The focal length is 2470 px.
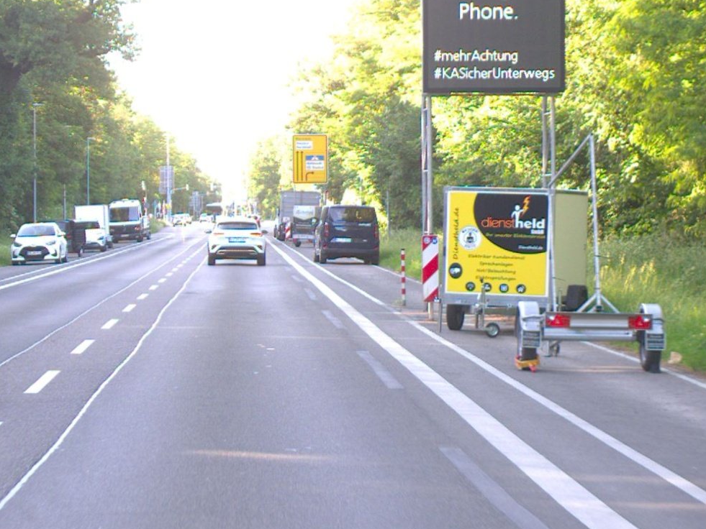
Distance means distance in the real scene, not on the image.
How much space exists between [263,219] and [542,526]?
64173 mm

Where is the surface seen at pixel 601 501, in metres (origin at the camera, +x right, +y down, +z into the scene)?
(1.36, 1.29, 13.56)

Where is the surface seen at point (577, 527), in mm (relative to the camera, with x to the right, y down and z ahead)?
(1116, 1299, 12326)

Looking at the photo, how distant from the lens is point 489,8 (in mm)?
39266

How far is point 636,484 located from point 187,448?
10.2ft

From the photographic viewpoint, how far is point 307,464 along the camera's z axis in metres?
15.1

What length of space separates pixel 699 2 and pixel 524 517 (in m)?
32.4

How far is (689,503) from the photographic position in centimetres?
1350

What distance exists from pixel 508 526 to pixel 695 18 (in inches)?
1187

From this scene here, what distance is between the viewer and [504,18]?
3932 centimetres

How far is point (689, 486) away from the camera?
1445 cm

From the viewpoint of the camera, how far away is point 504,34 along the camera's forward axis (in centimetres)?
3932

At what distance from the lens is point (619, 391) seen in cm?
2249

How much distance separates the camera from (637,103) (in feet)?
203

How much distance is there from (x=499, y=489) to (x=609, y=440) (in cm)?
363

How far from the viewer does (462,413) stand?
1940 centimetres

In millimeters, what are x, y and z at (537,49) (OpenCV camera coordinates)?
(2944, -3395, 39350)

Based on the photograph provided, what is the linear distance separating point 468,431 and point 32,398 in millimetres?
4116
